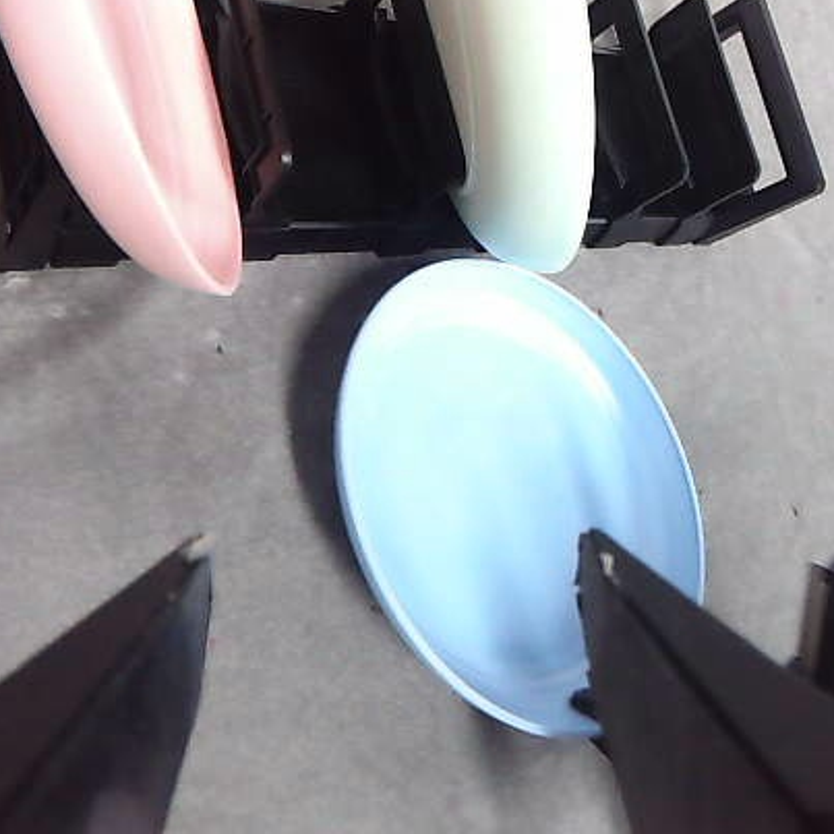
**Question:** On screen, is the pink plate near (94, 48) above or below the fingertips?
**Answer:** The pink plate near (94, 48) appears above the fingertips in the photo.

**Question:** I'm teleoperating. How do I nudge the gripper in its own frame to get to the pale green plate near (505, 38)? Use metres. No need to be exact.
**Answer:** Move the gripper 0.03m right, 0.06m up and 0.20m forward.

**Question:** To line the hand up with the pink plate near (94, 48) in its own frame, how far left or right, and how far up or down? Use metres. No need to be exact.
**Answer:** In the gripper's own frame, pointing the fingers straight at the pink plate near (94, 48) calls for a shift of 0.07m left and 0.06m up.

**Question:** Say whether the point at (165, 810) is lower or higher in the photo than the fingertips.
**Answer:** In the photo, the point at (165, 810) appears lower than the fingertips.

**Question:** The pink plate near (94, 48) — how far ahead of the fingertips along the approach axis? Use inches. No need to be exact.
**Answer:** 5in in the pointing direction.

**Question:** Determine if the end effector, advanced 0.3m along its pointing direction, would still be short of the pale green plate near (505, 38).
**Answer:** No

